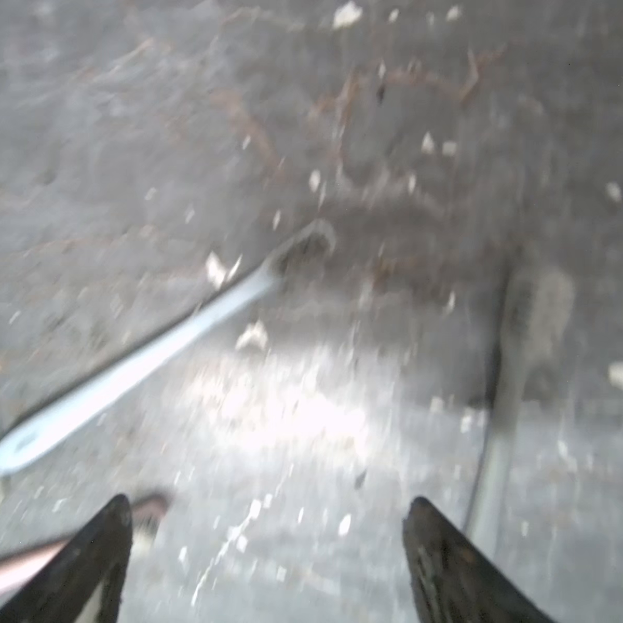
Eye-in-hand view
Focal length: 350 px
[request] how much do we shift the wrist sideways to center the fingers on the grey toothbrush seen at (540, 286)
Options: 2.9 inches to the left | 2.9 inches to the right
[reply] 2.9 inches to the right
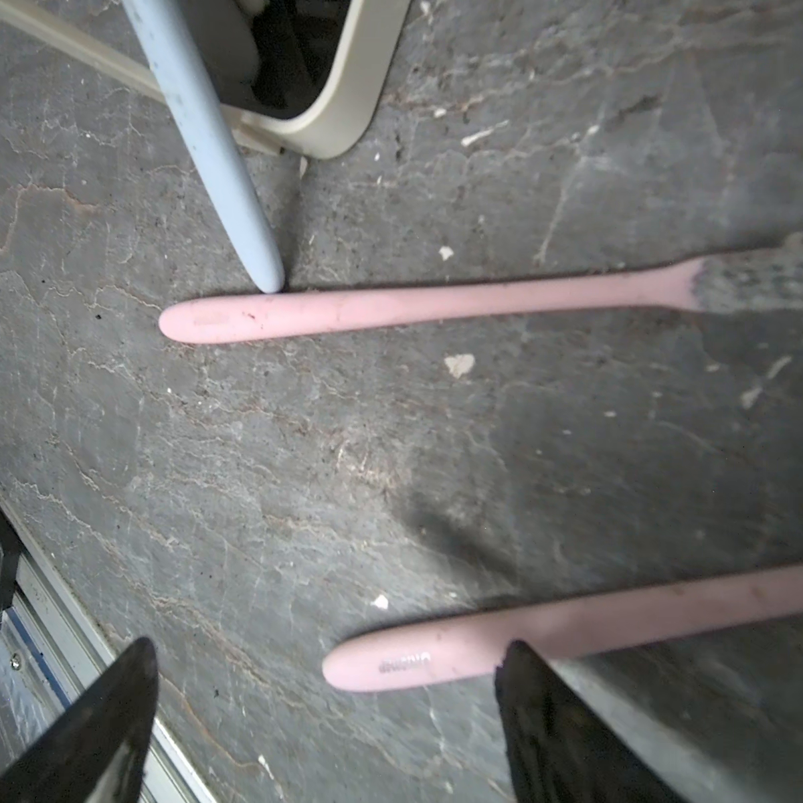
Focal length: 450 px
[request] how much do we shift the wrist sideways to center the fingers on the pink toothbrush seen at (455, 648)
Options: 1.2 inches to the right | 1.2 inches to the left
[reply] 1.2 inches to the right
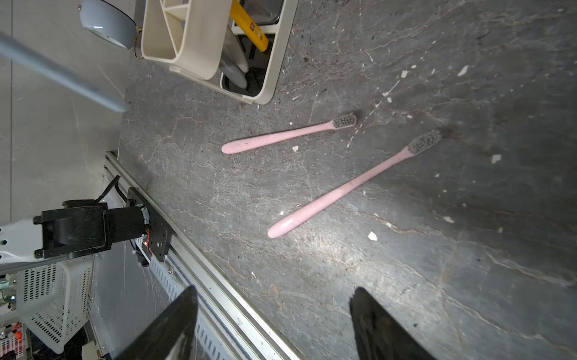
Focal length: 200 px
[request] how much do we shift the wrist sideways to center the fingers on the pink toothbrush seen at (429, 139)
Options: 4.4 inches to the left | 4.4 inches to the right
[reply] 4.4 inches to the right
